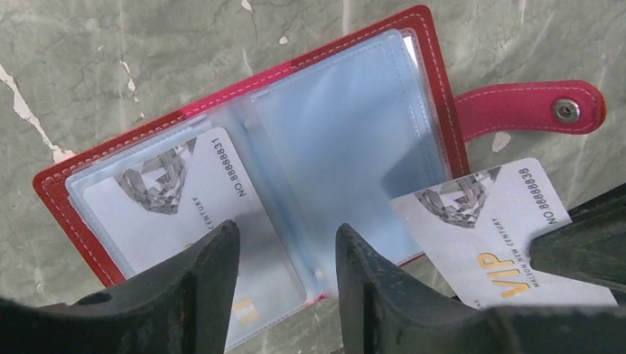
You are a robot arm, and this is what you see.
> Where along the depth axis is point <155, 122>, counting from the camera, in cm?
14.0 cm
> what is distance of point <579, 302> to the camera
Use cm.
14.6 cm
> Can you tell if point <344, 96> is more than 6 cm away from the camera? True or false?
True
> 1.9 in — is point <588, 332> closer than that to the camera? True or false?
True
